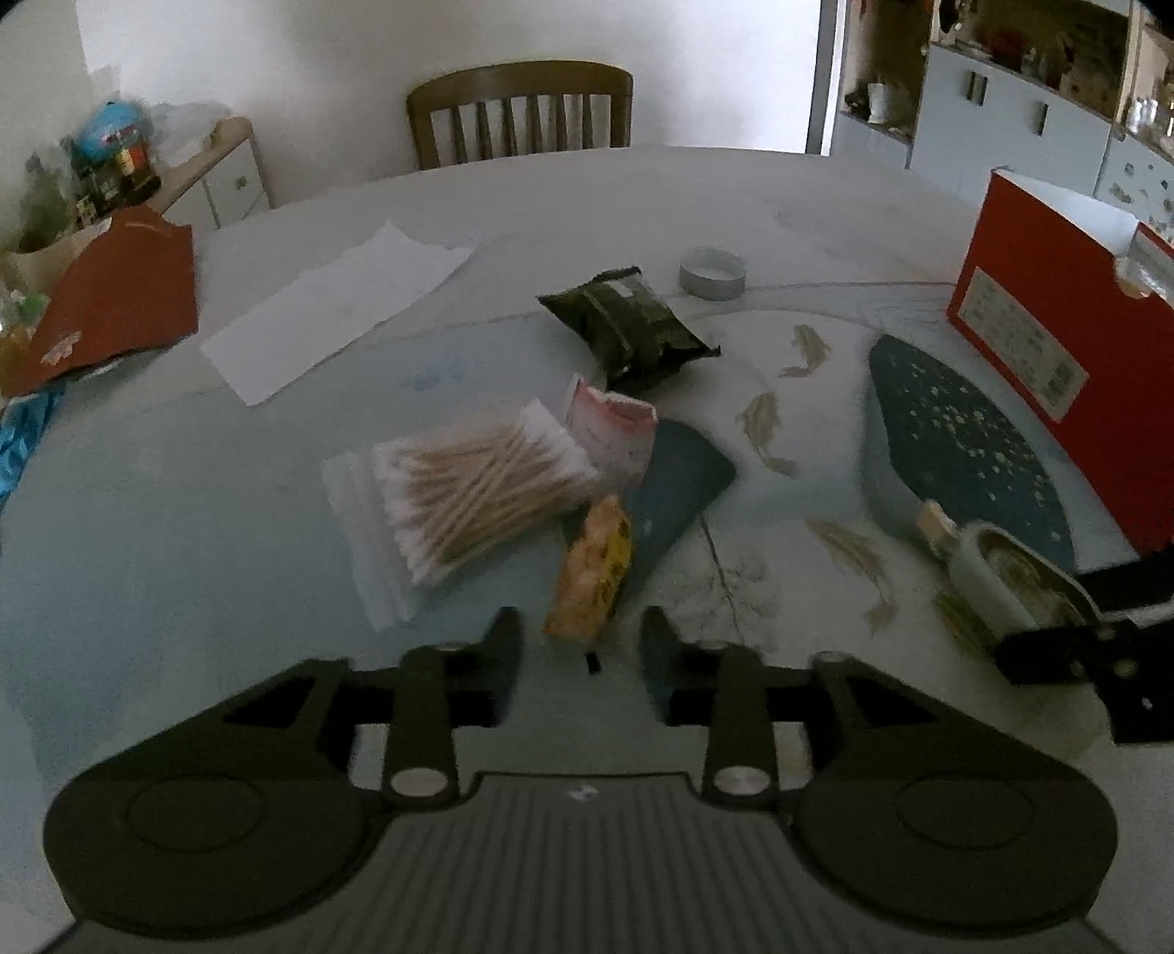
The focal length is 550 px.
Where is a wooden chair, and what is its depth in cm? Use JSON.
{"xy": [522, 111], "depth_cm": 95.8}
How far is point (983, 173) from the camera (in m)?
1.53
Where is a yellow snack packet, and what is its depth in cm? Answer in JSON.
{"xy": [591, 580], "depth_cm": 15.6}
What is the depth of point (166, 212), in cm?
51.8
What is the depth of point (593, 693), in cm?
15.9
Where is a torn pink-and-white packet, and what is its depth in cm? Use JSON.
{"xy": [613, 434], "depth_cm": 19.3}
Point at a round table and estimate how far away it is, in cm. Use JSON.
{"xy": [147, 551], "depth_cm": 19.4}
